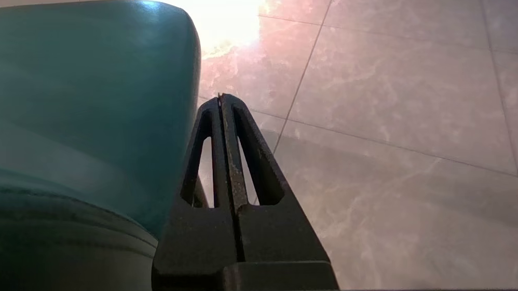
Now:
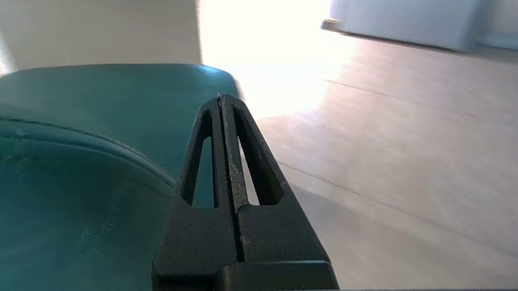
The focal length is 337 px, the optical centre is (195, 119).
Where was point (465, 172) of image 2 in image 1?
[397, 89]
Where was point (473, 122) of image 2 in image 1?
[401, 43]
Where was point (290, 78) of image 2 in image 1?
[227, 16]
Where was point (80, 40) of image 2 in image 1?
out of view
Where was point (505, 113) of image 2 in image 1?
[427, 31]
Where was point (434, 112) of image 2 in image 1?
[366, 37]
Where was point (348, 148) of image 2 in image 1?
[290, 81]
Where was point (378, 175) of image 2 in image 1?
[321, 102]
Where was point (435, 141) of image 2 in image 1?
[369, 64]
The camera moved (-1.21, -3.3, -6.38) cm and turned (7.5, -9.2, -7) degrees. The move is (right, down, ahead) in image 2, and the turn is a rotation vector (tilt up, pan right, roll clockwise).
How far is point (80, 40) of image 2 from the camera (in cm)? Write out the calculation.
In image 1: out of view, so can't triangulate
Depth ≈ 73.1 cm
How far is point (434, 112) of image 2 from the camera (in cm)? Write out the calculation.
In image 1: (366, 37)
Lens distortion: small
Corrected for the turn = (366, 37) rotated by (-7.5, 9.2, 7) degrees = (443, 103)
Shift in x = 443 - 434 = 9 px, too small to triangulate
Depth ≈ 128.3 cm
